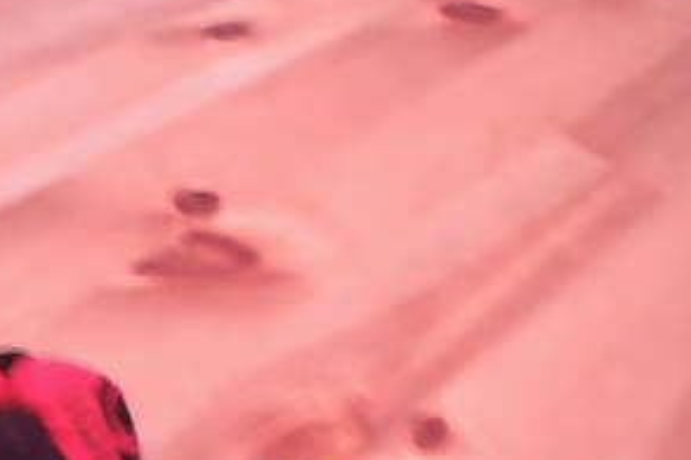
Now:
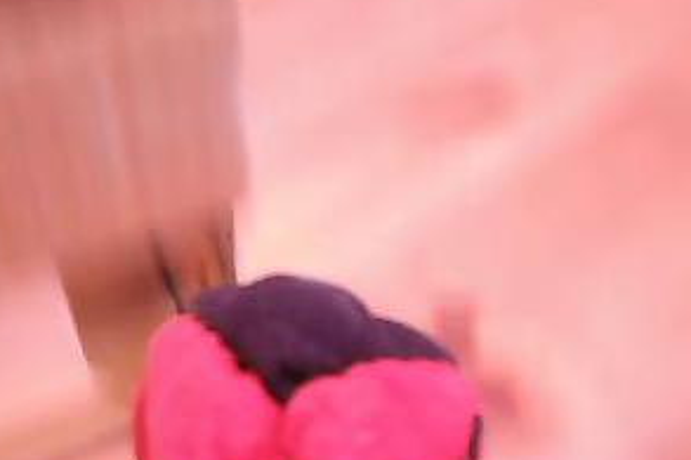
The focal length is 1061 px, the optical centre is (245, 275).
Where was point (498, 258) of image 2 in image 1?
[241, 149]
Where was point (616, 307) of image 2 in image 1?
[358, 189]
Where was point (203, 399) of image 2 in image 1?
moved
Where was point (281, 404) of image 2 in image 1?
moved
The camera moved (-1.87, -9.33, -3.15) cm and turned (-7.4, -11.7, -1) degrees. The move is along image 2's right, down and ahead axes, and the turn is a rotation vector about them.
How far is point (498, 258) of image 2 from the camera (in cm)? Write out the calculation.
Same point in image 1: (241, 149)
Lens distortion: small
Corrected for the turn = (241, 149) rotated by (7.4, 11.7, 1) degrees = (467, 4)
Disparity in y = 4 - 258 = -254 px
Pixels from centre = 4 - 275 = -271 px
Depth = (focal length * move down - pixels from centre * move ahead) / disparity = (1061 * (-9.33) - (-271) * (-3.15)) / (-254) = (-9899.13 - 853.65) / (-254) = -10752.78 / (-254) = 42.3 cm
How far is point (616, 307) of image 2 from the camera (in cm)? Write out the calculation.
Same point in image 1: (358, 189)
Lens distortion: small
Corrected for the turn = (358, 189) rotated by (7.4, 11.7, 1) degrees = (593, 45)
Disparity in y = 45 - 307 = -262 px
Pixels from centre = 45 - 275 = -230 px
Depth = (focal length * move down - pixels from centre * move ahead) / disparity = (1061 * (-9.33) - (-230) * (-3.15)) / (-262) = (-9899.13 - 724.5) / (-262) = -10623.63 / (-262) = 40.5 cm
